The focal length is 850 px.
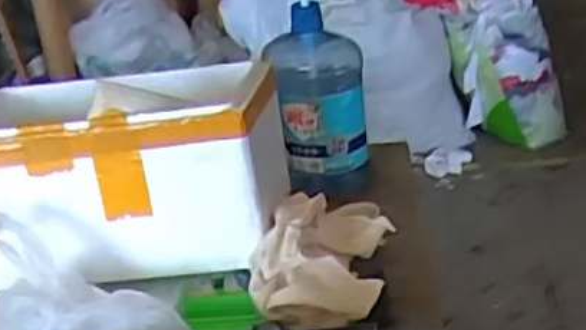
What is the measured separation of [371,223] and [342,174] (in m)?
0.156

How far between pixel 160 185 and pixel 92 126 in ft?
0.274

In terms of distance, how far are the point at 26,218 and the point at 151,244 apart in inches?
4.73

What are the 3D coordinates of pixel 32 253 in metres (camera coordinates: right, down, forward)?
(-0.233, 0.079, 0.761)

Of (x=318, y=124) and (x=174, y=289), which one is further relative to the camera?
(x=318, y=124)

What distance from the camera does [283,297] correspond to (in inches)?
30.67

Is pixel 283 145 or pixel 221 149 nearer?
pixel 221 149

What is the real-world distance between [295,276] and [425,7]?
2.221 m

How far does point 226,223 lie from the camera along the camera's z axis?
81.2cm

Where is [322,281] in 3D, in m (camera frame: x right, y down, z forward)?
(0.028, 0.111, 0.797)

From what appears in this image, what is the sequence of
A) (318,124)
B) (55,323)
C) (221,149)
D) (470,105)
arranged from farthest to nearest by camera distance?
(470,105)
(318,124)
(221,149)
(55,323)

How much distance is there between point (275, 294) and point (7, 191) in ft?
0.893

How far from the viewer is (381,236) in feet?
2.996

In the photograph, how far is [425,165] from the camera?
2734 mm

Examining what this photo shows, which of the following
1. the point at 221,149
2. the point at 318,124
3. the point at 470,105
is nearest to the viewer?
the point at 221,149

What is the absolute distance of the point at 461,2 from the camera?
2.886m

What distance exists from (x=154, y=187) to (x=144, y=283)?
11.1cm

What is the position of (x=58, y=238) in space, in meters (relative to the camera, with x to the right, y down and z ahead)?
(-0.227, 0.072, 0.823)

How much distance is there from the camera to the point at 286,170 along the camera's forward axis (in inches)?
41.75

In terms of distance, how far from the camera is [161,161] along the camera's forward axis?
0.786 meters

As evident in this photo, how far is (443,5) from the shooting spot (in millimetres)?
2893

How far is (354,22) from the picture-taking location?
279.6 centimetres

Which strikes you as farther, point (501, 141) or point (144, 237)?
point (501, 141)
